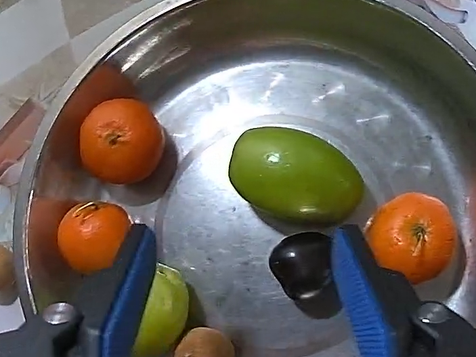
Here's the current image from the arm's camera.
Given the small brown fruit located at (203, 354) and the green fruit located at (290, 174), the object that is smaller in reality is the small brown fruit.
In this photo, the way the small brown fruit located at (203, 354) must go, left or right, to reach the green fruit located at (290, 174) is right.
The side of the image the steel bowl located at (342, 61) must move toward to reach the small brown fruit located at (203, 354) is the left.
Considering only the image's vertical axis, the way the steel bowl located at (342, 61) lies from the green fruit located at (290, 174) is up.
